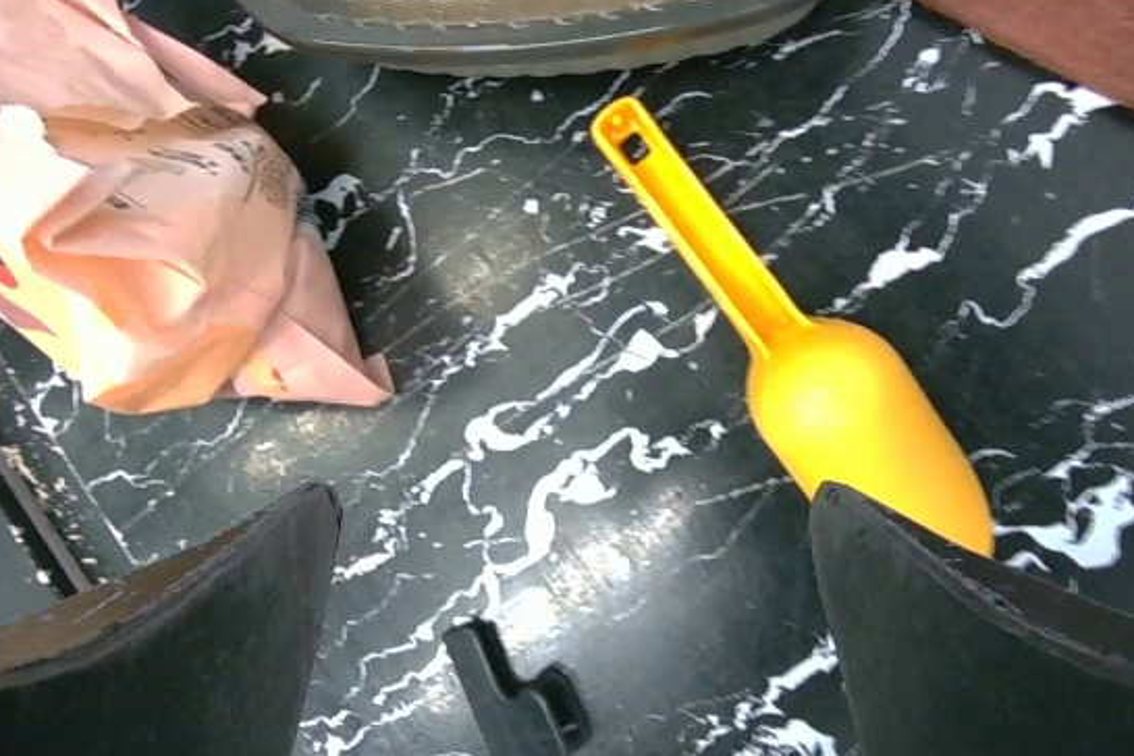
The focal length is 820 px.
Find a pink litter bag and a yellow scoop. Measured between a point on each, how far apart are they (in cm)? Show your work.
Pink litter bag: at (106, 196), depth ≈ 25.2 cm
Yellow scoop: at (840, 408), depth ≈ 29.2 cm
Gap across the image ≈ 25.0 cm
Depth gap = 29.2 − 25.2 = 4.0 cm
Straight-line distance = √(gap across the image² + depth gap²) = √(25.0² + 4.0²) = 25.3 cm
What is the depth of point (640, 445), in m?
0.345
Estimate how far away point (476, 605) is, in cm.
35.7
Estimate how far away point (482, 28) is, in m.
0.280
